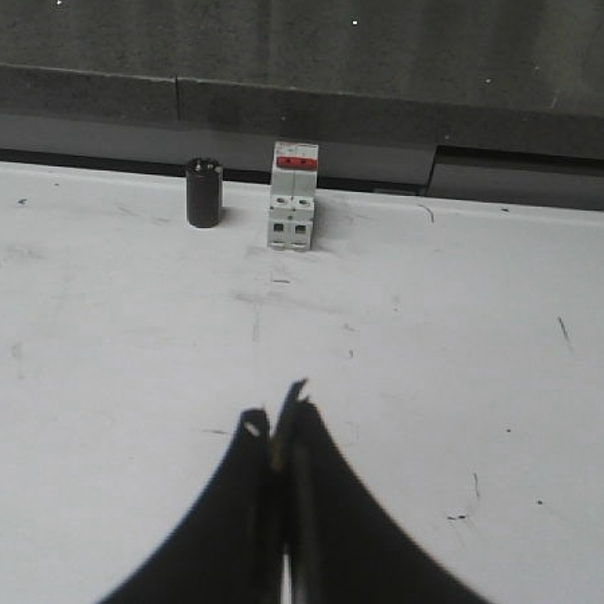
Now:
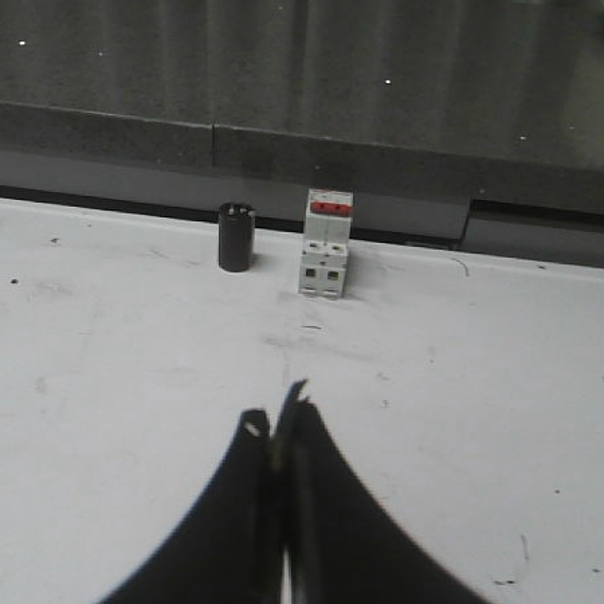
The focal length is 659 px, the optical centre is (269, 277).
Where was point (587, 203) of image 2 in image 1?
[550, 146]
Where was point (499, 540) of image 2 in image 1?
[456, 480]
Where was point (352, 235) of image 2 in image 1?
[319, 185]
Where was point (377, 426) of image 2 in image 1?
[343, 377]
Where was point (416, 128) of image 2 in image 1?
[381, 74]
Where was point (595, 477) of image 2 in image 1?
[547, 416]
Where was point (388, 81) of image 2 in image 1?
[355, 22]
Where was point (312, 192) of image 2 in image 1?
[278, 146]
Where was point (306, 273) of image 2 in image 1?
[274, 227]
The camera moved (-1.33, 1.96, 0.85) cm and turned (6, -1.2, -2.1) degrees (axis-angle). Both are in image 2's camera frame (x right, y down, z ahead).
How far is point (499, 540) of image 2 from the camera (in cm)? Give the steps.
Match in image 1: (456, 480)
Lens distortion: small
Corrected for the turn = (456, 480) rotated by (-6, 1.2, 2.1) degrees = (470, 567)
Disparity in x = 470 − 499 = -29 px
Pixels from centre = 470 − 269 = 201 px
Depth = (focal length × move right − pixels from centre × move ahead) ÷ disparity = (659 × (-1.33) − 201 × 0.85) ÷ (-29) = (-876.47 − 170.85) ÷ (-29) = -1047.32 ÷ (-29) = 36.1 cm
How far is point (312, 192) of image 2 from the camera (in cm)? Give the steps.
Match in image 1: (278, 146)
Lens distortion: small
Corrected for the turn = (278, 146) rotated by (-6, 1.2, 2.1) degrees = (295, 217)
Disparity in y = 217 − 192 = 25 px
Pixels from centre = 217 − 277 = -60 px
Depth = (focal length × move down − pixels from centre × move ahead) ÷ disparity = (659 × 1.96 − (-60) × 0.85) ÷ 25 = (1291.64 − (-51)) ÷ 25 = 1342.64 ÷ 25 = 53.7 cm
